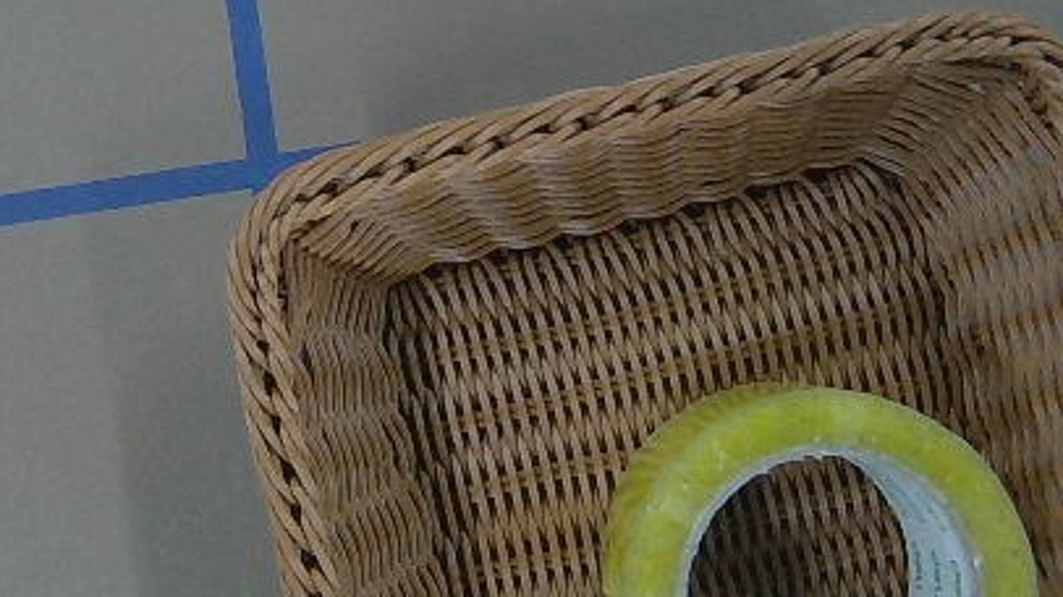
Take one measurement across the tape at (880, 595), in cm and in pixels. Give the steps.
Physical size ≈ 11.4 cm
Edges: (608, 595), (1035, 595)
Size in pixels = 1035 - 608 = 427 px
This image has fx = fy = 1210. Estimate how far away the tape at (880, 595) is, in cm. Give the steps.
Distance = focal length * physical size / size in pixels = 1210 * 11.4 / 427 = 32.3 cm
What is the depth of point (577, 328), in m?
0.383
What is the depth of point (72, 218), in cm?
39.8
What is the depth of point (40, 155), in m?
0.400
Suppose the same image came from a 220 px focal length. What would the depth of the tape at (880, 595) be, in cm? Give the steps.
Distance = focal length * physical size / size in pixels = 220 * 11.4 / 427 = 5.9 cm
